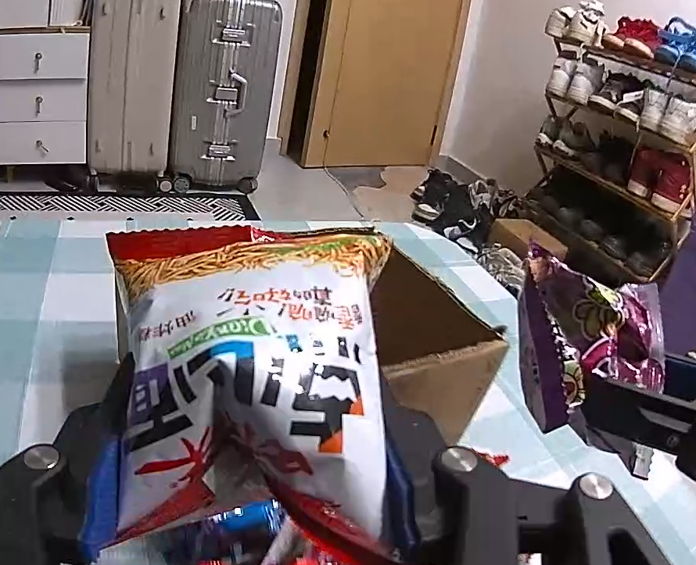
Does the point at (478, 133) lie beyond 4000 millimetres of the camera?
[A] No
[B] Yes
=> A
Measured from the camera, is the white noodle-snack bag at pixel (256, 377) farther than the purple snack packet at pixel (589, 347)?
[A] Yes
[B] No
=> B
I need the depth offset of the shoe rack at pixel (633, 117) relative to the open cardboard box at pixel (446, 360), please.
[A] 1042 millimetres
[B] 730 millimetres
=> A
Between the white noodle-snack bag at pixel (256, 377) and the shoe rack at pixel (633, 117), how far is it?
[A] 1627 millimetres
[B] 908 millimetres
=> A
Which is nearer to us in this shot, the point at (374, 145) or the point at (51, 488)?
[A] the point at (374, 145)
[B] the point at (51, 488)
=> B
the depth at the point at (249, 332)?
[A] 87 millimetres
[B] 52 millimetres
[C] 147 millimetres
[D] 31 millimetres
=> A
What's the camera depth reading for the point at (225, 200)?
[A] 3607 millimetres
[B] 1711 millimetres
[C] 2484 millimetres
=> B
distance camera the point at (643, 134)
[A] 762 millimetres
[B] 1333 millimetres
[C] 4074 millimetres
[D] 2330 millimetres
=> B
